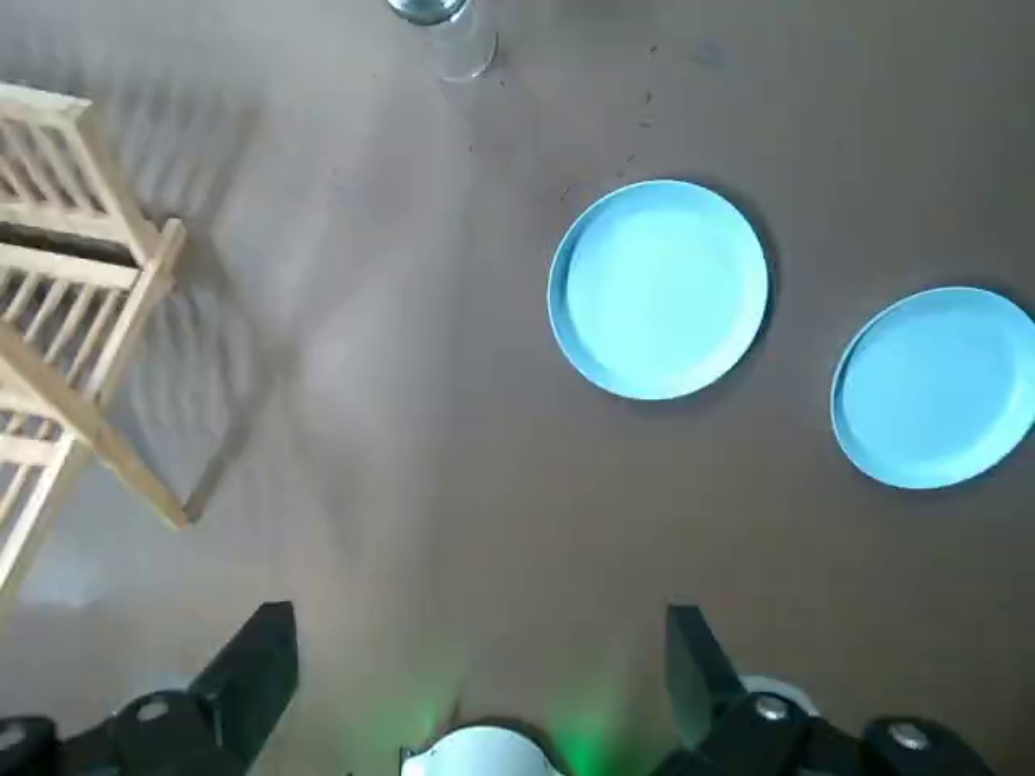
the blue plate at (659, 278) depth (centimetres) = 54.1
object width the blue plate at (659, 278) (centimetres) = 18.6
